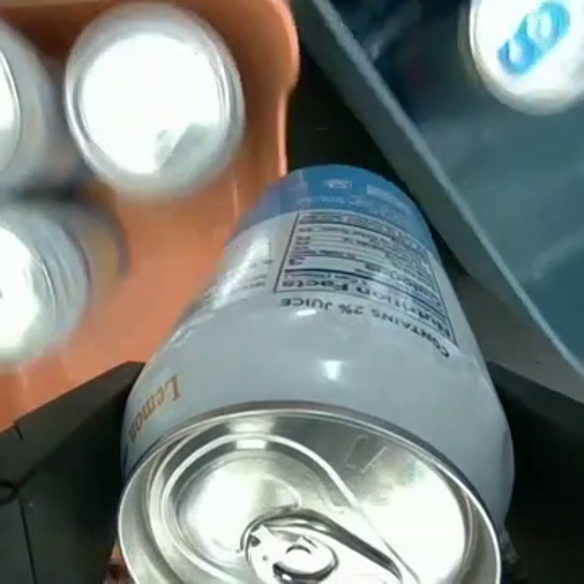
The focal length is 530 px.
- Wrist camera view: which way, up or down, to aim the gripper at the held can?
- Move the hand up.
- How far away does the held can sit from the point where this was shot?
- Approximately 2.8 inches.
